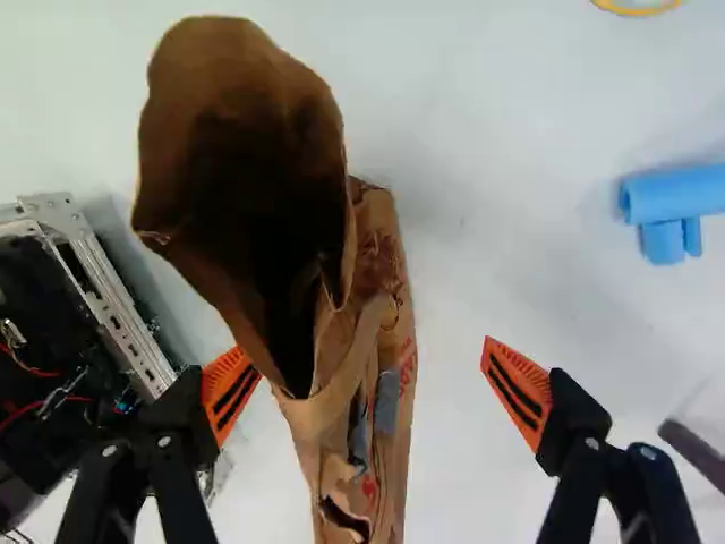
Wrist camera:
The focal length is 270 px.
1. Can you tell how far pixel (x=670, y=348) is from the camera in m? Use a full sentence.
The distance between the lens and pixel (x=670, y=348) is 0.433 metres.
2. Pixel (x=359, y=71): less than 0.5 metres from camera? Return a boolean.
True
3. What's the distance to pixel (x=540, y=298) from the camera position in m? Use a full sentence.
The camera's distance to pixel (x=540, y=298) comes out to 0.411 metres.
4. Give me the range from the camera to pixel (x=591, y=251). In m, please. Use a full sentence.
Measured from the camera, pixel (x=591, y=251) is 0.377 metres away.
5. Could you work out the distance between pixel (x=670, y=348) and pixel (x=195, y=406) in m? Use a full sentence.
The segment joining pixel (x=670, y=348) and pixel (x=195, y=406) has a length of 0.650 metres.
